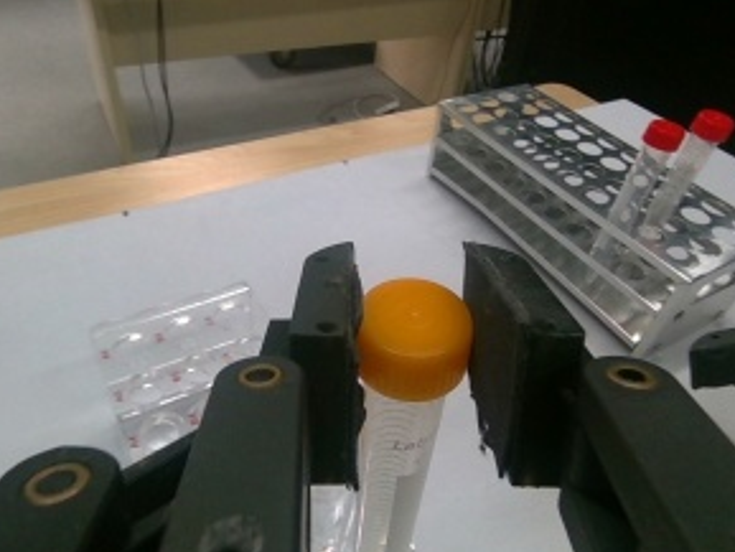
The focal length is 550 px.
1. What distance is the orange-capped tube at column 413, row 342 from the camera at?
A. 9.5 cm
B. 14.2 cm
A. 9.5 cm
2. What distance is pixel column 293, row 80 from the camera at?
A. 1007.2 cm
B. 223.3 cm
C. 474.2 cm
B. 223.3 cm
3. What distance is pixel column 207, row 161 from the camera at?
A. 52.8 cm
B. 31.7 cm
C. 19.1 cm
A. 52.8 cm
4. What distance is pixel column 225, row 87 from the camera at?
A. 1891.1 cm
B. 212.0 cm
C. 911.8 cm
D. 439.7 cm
B. 212.0 cm
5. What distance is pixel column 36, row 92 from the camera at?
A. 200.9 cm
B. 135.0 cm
A. 200.9 cm
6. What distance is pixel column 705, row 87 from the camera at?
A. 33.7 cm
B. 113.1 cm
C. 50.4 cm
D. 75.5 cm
B. 113.1 cm
